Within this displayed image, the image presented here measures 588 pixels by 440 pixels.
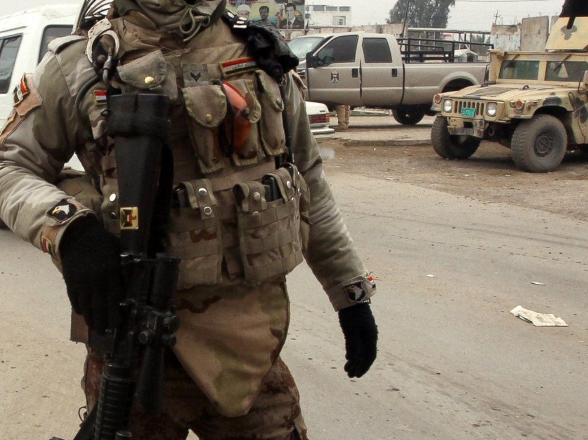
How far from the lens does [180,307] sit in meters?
2.09

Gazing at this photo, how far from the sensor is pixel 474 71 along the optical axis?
21529mm

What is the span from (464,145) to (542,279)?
27.6 feet

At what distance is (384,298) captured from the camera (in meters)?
6.70

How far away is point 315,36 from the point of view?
70.3 feet

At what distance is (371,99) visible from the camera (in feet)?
68.3

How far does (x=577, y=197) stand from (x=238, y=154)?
10619 millimetres

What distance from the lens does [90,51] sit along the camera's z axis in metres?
2.09

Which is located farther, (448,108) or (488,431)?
(448,108)

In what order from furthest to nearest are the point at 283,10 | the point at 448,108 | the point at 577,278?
the point at 283,10
the point at 448,108
the point at 577,278

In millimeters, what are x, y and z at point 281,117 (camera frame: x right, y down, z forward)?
(-32, -229, 2239)

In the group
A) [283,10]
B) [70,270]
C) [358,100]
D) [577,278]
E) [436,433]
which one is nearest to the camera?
[70,270]

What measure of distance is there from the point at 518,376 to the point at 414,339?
0.76 m

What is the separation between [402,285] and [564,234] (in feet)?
10.0

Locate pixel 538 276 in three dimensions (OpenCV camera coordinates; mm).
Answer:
(1816, 439, 7635)

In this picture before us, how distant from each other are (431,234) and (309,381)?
4.72m

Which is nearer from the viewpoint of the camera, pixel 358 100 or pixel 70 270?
pixel 70 270

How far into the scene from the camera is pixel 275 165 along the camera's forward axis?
86.6 inches

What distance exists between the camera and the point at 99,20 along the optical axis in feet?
7.27

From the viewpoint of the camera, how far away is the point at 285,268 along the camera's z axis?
7.11 feet

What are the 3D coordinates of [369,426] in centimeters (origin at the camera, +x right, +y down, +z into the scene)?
(33, 91, 432)

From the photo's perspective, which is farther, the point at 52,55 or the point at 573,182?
the point at 573,182

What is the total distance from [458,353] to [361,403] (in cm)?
106
